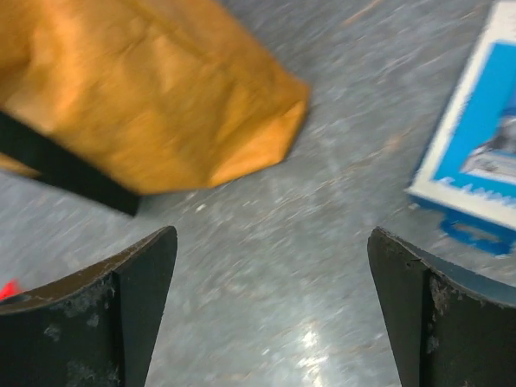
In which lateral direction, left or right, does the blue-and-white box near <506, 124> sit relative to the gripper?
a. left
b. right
b

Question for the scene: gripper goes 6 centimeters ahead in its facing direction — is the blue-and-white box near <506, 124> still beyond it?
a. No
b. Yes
b

